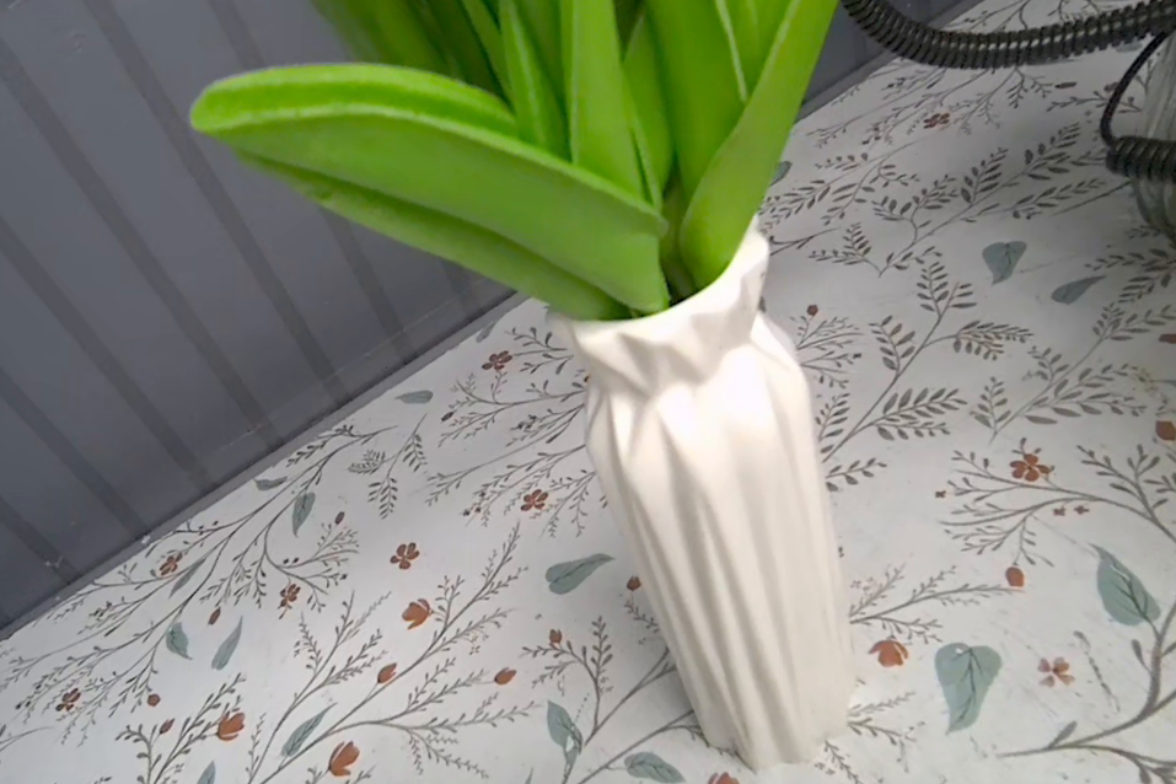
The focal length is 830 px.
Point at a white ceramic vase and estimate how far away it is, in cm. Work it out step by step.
Location: (699, 386)
Endpoints: (630, 539), (824, 480)
Size in pixels = √((824 - 630)² + (539 - 480)²) = 203 px
True size ≈ 5.2 cm
Distance from the camera = focal length · true size / size in pixels = 830 · 5.2 / 203 = 21.3 cm
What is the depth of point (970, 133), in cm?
48.0
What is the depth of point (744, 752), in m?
0.29
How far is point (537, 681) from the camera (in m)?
0.35
